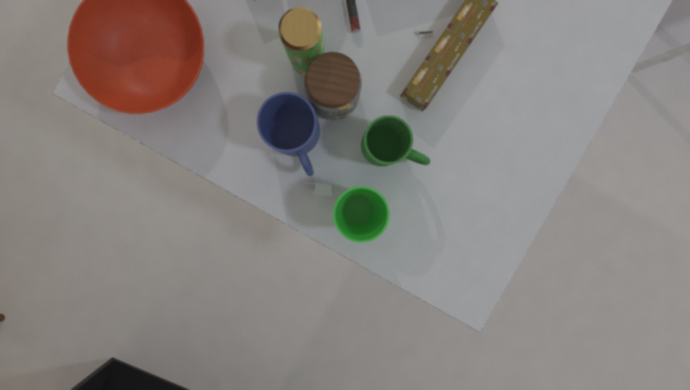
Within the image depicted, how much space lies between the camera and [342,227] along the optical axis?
574 millimetres

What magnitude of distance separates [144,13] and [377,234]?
0.472 meters

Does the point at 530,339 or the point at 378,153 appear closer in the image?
the point at 378,153

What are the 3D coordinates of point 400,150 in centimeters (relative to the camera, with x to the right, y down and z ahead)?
(8.5, -6.8, 64.8)

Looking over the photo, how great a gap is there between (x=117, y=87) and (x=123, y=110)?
65 mm

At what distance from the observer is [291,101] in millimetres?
605

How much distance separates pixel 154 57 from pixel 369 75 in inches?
12.86

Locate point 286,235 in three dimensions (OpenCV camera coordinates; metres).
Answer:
(-0.204, 0.141, 1.489)

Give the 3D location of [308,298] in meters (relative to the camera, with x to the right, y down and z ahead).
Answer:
(-0.128, 0.366, 1.497)

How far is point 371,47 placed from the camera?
2.121ft

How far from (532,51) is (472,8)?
12.0 cm

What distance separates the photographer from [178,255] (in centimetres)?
148.7

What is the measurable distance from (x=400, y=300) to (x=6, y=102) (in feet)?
5.019

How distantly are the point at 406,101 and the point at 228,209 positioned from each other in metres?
0.993

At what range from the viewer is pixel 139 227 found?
148.3 centimetres

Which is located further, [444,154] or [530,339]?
[530,339]

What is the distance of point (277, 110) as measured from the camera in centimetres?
62.7

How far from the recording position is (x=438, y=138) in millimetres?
652

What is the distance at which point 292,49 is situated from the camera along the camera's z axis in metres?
0.517

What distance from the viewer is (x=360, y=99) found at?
2.129 ft
